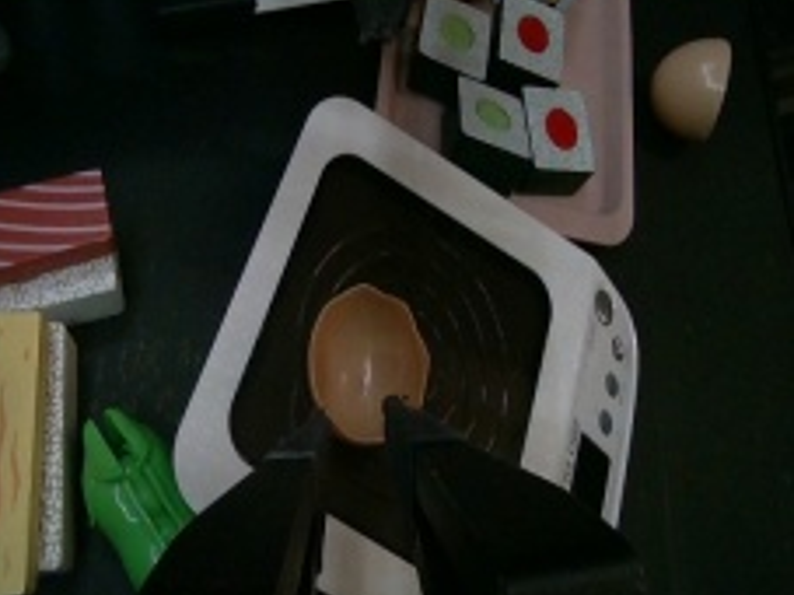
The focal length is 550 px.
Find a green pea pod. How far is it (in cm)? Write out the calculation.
Pixel: (131, 484)
Endpoints: (88, 515), (173, 473)
Span in pixels = sqrt((173 - 88)^2 + (515 - 473)^2) = 95 px
Physical span: about 3.1 cm
Distance from the camera = focal length * physical span / span in pixels = 550 * 3.1 / 95 = 17.9 cm
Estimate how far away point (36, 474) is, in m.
0.18
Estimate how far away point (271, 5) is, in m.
0.27
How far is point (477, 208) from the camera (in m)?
0.24
